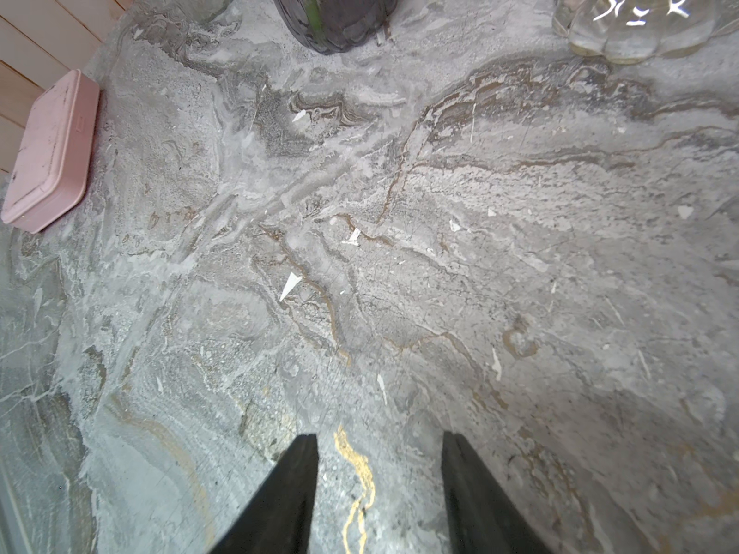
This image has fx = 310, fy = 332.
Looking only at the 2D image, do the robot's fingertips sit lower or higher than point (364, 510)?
Higher
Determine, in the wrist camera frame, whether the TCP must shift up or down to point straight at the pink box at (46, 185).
Up
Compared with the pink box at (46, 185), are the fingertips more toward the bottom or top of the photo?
Bottom
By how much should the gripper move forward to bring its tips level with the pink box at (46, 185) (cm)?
About 25.5 centimeters
